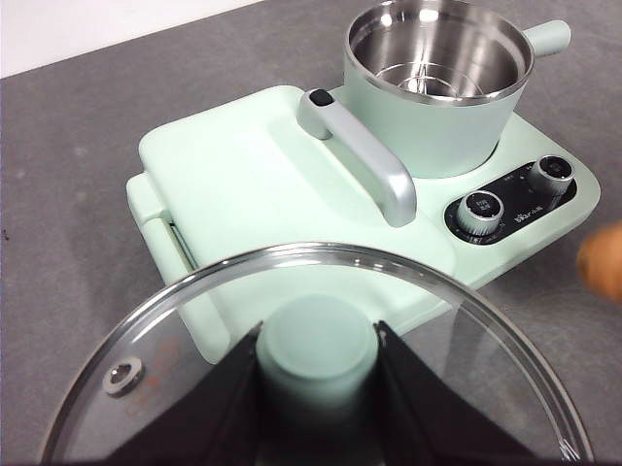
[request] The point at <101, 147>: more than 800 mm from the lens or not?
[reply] no
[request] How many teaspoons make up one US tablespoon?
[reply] One US tablespoon is three teaspoons.
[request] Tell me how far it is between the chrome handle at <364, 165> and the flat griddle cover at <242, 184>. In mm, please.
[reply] 100 mm
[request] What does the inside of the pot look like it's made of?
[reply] Shiny metal, likely stainless steel
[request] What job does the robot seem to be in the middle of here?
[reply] It seems to be moving a round, see-through lid near a cooking appliance.
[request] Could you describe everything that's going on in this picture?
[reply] A pale mint-green cooking appliance sits on a dark surface, with a closed flat cover on one side and an open pot on the other, plus two control knobs at the front. A round, clear lid with a metal rim and a pale green knob is up close in the foreground. Something blurry and orange peeks in from the right edge.
